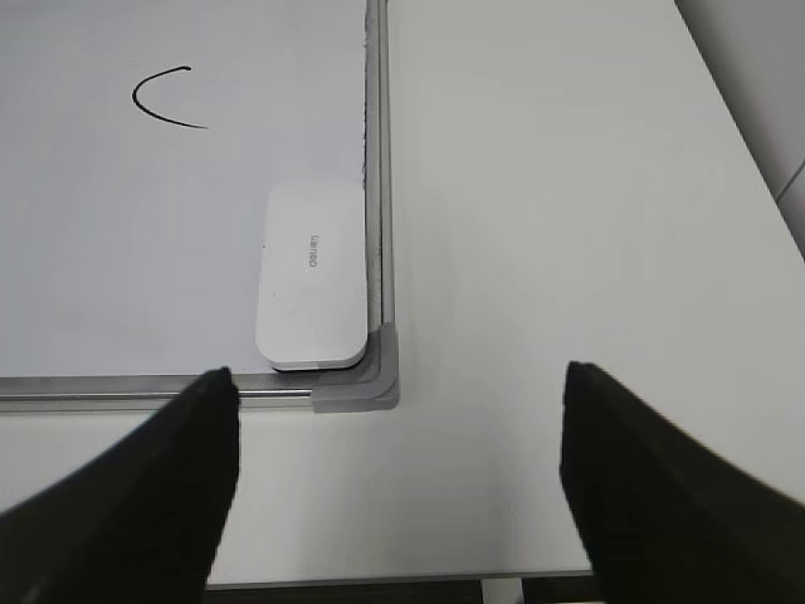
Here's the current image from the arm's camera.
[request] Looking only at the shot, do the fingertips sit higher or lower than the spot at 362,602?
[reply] higher
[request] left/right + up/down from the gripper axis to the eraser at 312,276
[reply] left: 4.9 cm and down: 8.1 cm
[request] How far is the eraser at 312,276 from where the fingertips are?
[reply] 26.2 cm
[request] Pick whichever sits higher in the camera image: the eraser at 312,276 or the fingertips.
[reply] the eraser at 312,276
